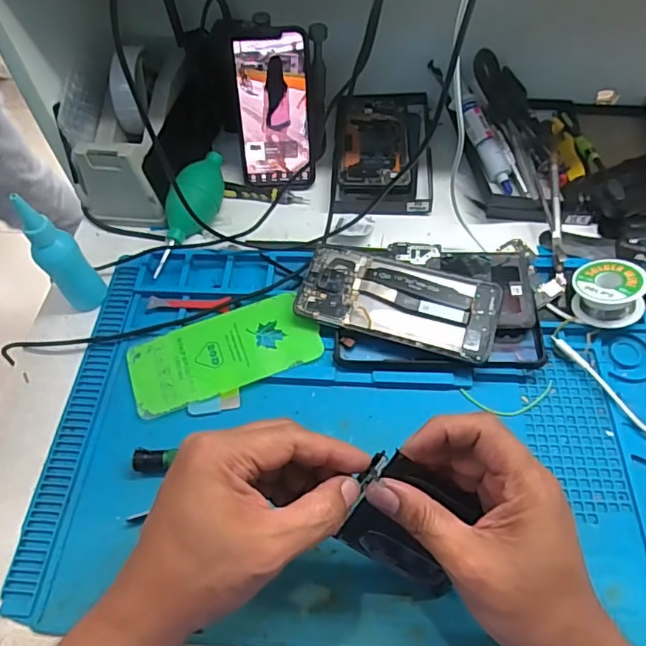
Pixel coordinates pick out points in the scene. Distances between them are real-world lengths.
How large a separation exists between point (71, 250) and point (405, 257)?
282 millimetres

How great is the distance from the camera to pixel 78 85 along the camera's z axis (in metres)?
0.48

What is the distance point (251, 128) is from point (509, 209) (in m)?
0.27

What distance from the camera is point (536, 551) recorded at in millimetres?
269

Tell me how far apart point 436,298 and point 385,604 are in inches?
9.00

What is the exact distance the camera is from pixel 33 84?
0.44m

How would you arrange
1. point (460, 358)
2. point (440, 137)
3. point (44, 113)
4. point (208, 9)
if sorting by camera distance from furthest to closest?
point (440, 137), point (208, 9), point (44, 113), point (460, 358)

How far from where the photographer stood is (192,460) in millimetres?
273

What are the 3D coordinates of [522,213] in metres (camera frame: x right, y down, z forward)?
(0.195, -0.107, 0.519)

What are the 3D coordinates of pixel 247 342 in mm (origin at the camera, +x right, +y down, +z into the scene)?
(-64, 17, 450)

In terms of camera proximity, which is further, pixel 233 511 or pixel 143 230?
pixel 143 230

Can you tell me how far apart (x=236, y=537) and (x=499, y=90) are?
0.51 meters

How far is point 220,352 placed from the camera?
445 millimetres

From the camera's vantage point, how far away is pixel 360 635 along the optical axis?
1.103ft

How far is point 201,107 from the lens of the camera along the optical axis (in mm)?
566

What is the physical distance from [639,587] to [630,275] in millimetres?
232

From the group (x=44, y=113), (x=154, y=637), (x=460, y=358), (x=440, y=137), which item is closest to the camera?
(x=154, y=637)

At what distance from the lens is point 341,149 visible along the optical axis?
57.0 centimetres

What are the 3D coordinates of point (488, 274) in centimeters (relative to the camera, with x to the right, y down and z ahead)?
(14.3, -4.2, 46.1)

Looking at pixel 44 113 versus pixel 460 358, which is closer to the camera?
pixel 460 358

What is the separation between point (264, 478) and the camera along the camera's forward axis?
0.33m

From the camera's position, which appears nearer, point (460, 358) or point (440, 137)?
point (460, 358)

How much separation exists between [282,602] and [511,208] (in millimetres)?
400
